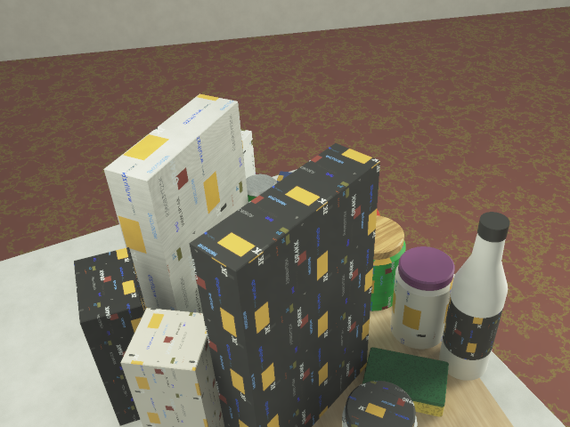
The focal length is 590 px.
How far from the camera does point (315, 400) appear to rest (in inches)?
25.98

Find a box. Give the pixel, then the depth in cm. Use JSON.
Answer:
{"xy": [172, 371], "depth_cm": 53.6}

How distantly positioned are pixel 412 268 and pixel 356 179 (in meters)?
0.220

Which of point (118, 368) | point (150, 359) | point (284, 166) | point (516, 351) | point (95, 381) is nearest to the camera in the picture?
point (150, 359)

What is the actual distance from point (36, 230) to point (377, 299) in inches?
72.45

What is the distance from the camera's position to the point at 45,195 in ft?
8.089

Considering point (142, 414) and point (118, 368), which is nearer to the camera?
point (142, 414)

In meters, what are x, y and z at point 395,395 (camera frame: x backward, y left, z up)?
(-0.593, -0.113, -0.185)

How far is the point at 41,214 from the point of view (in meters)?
2.360

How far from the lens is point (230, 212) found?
0.794 metres

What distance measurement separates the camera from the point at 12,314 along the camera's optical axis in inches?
33.35

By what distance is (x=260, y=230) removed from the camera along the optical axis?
478 millimetres

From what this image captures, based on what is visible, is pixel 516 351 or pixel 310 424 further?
pixel 516 351

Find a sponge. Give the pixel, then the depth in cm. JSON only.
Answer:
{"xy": [411, 377], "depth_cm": 69.7}

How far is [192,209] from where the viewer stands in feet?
2.309

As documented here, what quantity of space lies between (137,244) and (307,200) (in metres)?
0.264

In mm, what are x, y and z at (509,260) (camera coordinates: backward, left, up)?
(-2030, -787, -163)

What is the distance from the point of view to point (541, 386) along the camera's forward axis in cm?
162.5

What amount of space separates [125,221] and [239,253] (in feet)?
0.843
